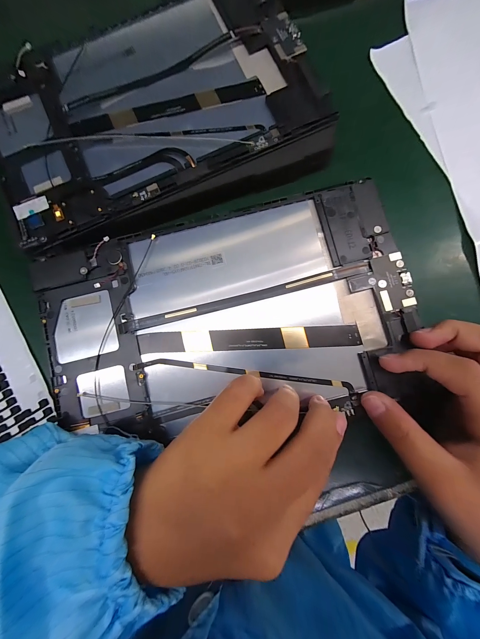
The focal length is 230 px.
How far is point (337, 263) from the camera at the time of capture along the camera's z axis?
0.494 feet

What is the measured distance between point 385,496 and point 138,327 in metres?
0.21

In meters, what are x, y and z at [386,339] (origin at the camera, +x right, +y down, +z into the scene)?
(0.094, 0.013, 0.147)

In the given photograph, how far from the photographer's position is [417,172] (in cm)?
18.5

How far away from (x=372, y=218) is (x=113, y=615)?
241 mm

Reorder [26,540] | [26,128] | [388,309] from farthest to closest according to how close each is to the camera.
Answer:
[26,128] > [388,309] > [26,540]

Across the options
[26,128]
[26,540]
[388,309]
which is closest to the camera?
[26,540]

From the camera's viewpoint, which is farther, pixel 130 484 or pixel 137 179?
pixel 137 179

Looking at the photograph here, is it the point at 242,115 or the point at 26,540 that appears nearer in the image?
the point at 26,540

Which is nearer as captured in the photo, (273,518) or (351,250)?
(273,518)

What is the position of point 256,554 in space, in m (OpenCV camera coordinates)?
(0.006, 0.091, 0.088)

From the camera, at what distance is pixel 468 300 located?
0.575 feet

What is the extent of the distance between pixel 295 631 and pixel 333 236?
0.26m

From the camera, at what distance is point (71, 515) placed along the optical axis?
9.6cm

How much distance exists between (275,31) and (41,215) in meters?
0.22

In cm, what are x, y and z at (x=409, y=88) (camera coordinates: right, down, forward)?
(13.9, -19.0, 18.9)

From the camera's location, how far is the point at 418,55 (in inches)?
7.58

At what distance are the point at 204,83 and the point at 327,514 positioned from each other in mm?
324

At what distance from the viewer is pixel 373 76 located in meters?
0.19

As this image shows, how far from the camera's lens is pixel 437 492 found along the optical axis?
11.4 centimetres

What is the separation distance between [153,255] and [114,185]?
0.06 metres

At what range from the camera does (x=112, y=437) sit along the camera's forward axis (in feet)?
0.41

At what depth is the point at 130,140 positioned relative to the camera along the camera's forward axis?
0.17 meters
